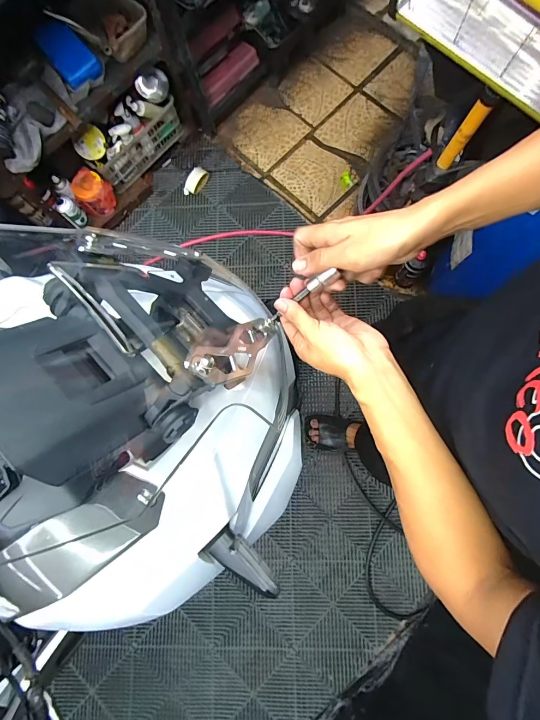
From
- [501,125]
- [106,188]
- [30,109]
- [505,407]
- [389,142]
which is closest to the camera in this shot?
[505,407]

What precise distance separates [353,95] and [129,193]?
3.491 feet

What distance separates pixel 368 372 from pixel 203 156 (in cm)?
152.2

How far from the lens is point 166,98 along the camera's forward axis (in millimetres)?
1358

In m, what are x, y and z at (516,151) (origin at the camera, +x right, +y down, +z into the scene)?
(0.212, -0.179, 0.305)

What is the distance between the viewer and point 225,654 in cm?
120.3

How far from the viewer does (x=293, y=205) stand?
4.915 feet

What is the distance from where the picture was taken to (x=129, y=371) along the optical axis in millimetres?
338

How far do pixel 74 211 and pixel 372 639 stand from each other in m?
1.846

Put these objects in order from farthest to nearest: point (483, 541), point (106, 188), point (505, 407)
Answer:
point (106, 188) → point (483, 541) → point (505, 407)

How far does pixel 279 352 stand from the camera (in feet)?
1.759

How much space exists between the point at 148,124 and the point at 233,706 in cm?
208.8

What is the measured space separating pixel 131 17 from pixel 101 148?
40.7 cm

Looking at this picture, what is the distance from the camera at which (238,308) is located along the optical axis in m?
0.577

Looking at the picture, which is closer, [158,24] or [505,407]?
[505,407]

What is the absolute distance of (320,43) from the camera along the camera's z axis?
1557 millimetres

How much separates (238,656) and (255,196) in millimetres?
1729

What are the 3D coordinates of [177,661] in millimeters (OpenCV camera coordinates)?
(-310, 1011, 1189)

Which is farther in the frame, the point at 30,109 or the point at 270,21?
the point at 270,21

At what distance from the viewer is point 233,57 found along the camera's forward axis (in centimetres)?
142.0

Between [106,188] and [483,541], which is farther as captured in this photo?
[106,188]

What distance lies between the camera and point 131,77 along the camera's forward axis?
123.0 cm

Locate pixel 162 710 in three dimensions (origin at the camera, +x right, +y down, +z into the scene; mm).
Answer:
(-360, 1171, 1186)
